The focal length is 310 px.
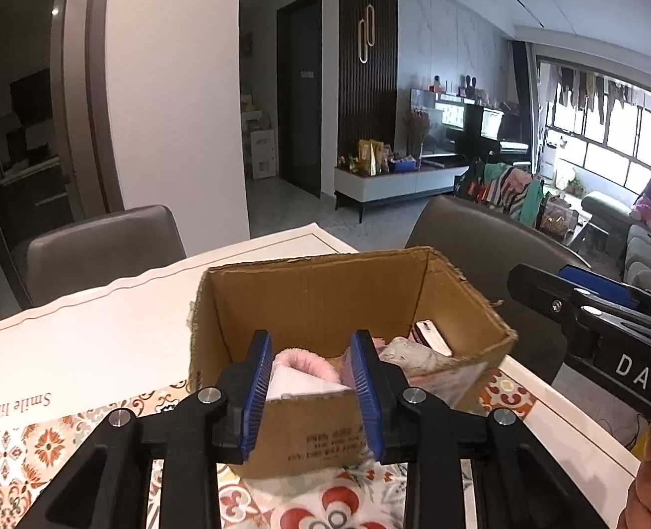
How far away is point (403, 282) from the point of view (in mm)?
319

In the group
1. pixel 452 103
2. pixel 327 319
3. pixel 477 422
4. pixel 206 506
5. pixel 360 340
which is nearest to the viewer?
pixel 206 506

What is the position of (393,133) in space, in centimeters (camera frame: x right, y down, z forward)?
(65.6, -123.9, 266.7)

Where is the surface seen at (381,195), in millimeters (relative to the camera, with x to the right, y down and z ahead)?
(460, -556, 2422)

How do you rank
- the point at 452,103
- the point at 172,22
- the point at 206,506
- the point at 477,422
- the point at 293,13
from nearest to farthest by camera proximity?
1. the point at 206,506
2. the point at 477,422
3. the point at 172,22
4. the point at 293,13
5. the point at 452,103

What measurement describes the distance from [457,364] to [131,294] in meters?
0.504

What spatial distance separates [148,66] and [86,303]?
3.319ft

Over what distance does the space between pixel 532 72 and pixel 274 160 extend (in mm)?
3960

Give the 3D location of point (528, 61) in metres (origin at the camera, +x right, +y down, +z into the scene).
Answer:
(2.971, -2.888, 2.922)

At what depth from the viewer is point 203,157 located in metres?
1.208

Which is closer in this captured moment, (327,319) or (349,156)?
(327,319)

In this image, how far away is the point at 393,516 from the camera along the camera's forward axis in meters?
0.199

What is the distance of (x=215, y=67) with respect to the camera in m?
1.037

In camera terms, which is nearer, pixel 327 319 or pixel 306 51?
pixel 327 319

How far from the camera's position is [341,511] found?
206 millimetres

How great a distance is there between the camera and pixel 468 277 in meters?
0.484

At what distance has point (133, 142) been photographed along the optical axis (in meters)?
0.997

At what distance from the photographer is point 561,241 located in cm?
147.3

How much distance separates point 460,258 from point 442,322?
245mm

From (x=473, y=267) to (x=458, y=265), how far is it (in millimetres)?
31

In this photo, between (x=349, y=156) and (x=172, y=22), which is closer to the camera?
(x=172, y=22)

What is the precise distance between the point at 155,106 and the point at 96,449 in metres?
1.317

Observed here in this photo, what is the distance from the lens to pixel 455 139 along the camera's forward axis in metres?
3.117
